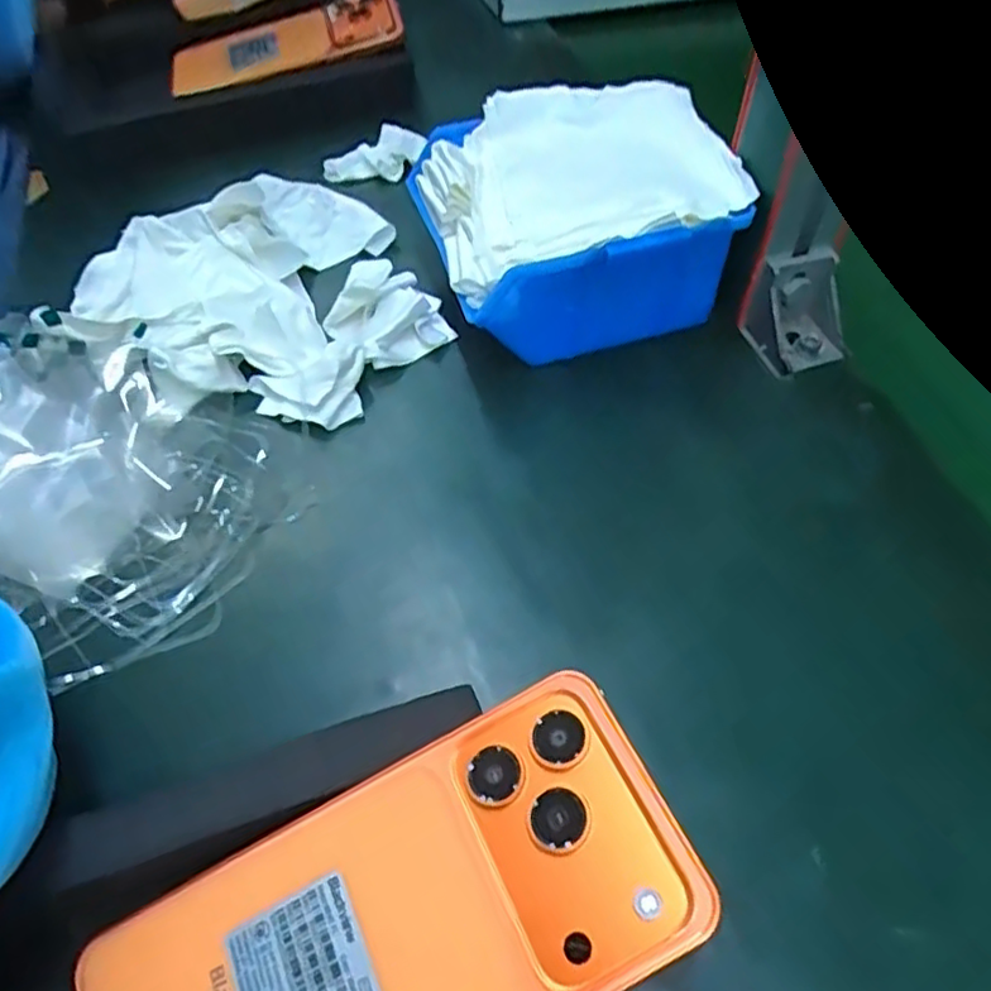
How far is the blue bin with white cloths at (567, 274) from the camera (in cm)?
36.8
